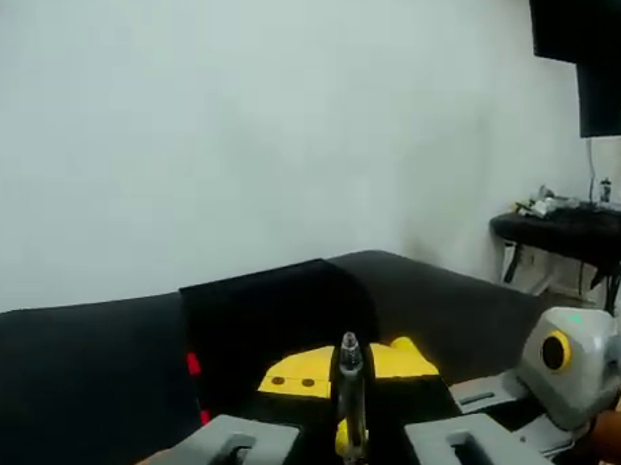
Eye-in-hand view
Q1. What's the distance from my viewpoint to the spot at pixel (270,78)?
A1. Roughly 601 mm.

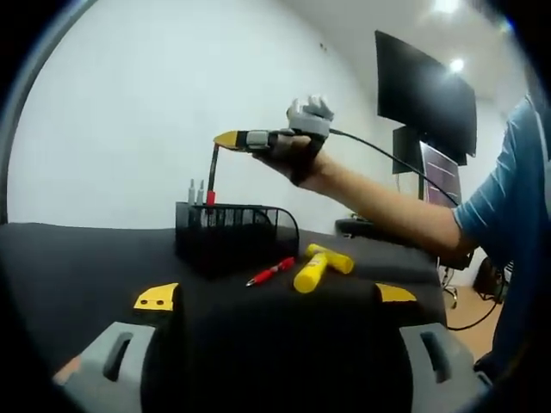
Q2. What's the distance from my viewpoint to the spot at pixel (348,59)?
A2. Roughly 1449 mm.

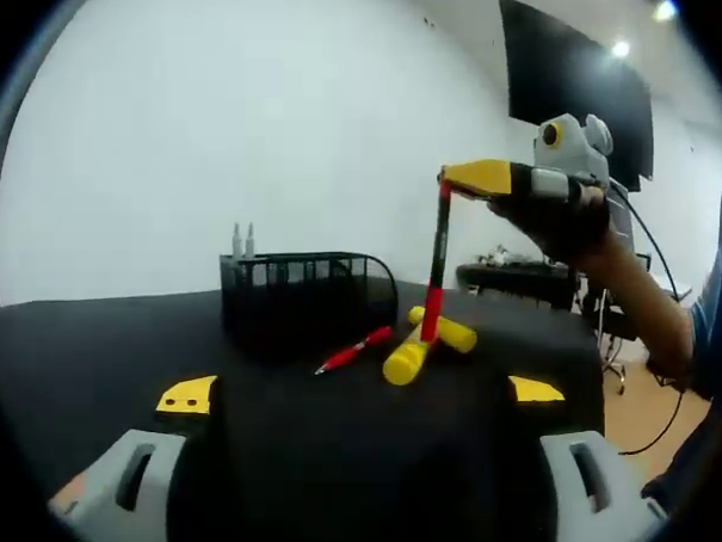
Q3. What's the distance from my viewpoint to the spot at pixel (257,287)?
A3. Roughly 285 mm.

